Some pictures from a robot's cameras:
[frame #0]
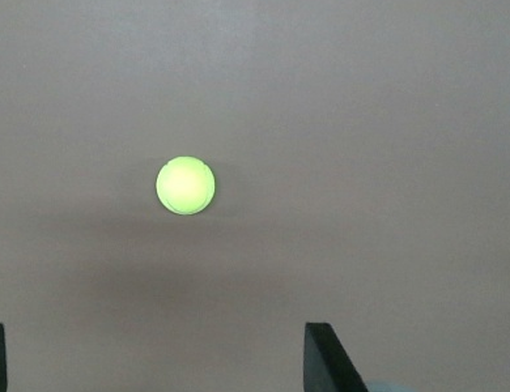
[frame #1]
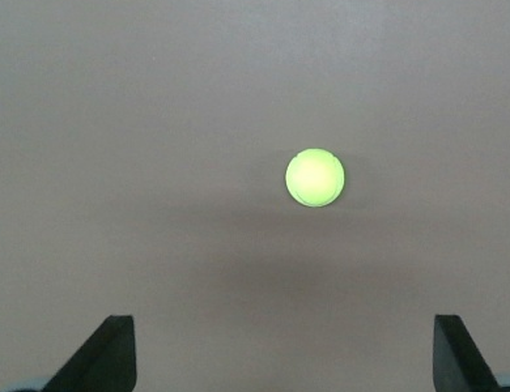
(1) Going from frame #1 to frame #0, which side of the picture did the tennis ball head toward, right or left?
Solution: left
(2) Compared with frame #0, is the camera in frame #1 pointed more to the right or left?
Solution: left
